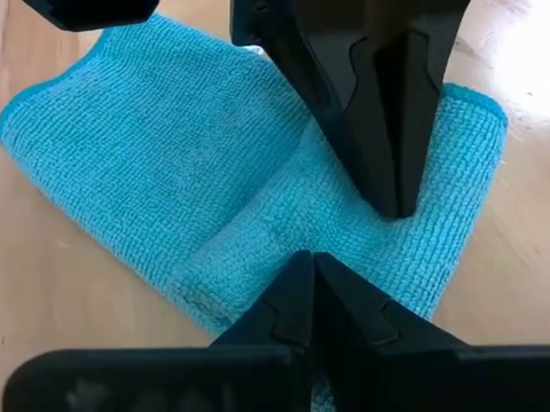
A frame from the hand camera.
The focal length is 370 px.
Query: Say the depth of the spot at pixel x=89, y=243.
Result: About 12.5 cm.
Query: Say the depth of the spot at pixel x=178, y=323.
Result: About 10.9 cm.
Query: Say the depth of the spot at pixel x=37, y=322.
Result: About 11.4 cm.
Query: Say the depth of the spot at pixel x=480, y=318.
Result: About 9.7 cm.
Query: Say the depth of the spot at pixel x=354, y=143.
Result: About 10.6 cm.
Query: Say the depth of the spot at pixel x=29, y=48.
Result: About 18.3 cm.
